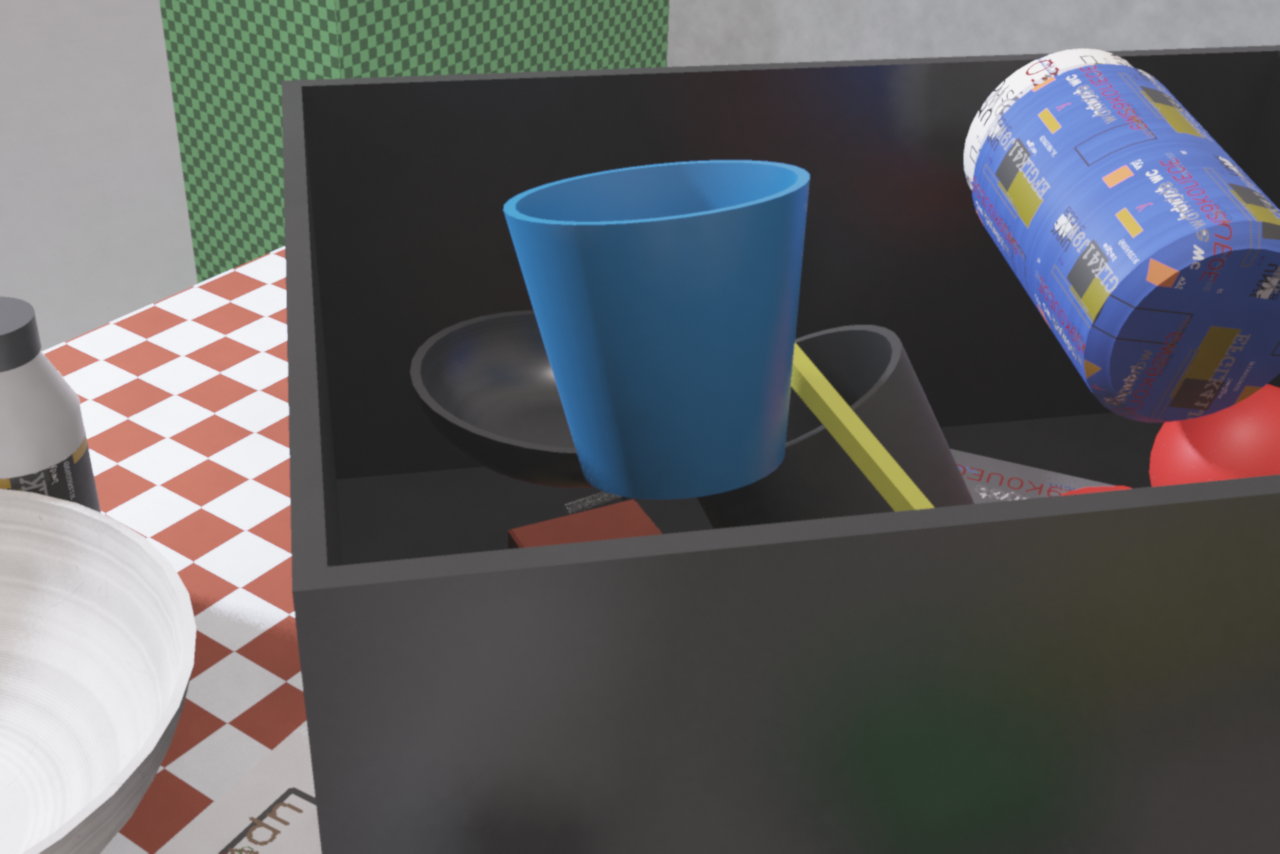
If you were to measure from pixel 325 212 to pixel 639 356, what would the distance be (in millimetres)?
231

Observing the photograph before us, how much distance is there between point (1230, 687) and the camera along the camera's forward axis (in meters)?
0.354

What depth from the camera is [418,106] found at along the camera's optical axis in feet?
1.777

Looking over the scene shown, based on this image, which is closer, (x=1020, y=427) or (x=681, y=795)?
(x=681, y=795)

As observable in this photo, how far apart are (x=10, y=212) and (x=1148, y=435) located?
267.6 cm

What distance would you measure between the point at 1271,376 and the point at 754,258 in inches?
8.78

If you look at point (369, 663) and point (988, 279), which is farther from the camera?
point (988, 279)

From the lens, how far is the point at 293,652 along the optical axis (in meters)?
0.528

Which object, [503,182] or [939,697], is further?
[503,182]

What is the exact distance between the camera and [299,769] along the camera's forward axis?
0.479m

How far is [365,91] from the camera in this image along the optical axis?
53.5cm

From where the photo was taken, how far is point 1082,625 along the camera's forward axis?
1.092ft

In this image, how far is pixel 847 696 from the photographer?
1.080ft

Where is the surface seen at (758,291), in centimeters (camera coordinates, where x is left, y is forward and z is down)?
(-2.9, 36.6, -3.3)

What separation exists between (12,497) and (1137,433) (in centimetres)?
46.4

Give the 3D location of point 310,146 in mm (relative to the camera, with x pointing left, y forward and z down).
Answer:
(119, 541, -102)

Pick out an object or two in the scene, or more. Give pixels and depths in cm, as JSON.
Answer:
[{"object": "cup", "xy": [669, 317], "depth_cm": 36.1}]

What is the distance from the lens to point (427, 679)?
30.2 centimetres
